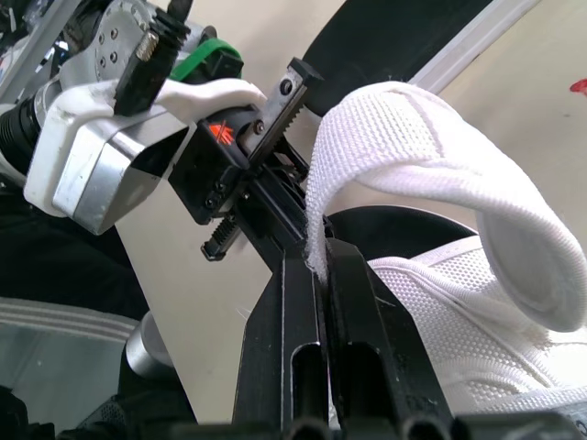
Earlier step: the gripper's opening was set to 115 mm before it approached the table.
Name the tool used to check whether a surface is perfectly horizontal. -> A spirit level
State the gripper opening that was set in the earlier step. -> 115 mm
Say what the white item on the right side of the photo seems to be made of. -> It seems to be made of a soft, woven mesh fabric.
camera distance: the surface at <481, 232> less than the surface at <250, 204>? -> yep
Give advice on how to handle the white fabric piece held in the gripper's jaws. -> Grip it firmly but pull it gently, so that the soft fabric doesn't slip, snag or stretch.
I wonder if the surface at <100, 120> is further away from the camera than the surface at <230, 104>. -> nope
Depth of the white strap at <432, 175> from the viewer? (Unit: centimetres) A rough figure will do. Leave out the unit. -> 6
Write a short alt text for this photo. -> A black robot gripper holds the edge of a white mesh fabric item above a pale table, with another robotic device nearby.
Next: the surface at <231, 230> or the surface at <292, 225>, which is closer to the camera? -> surface at <292, 225>
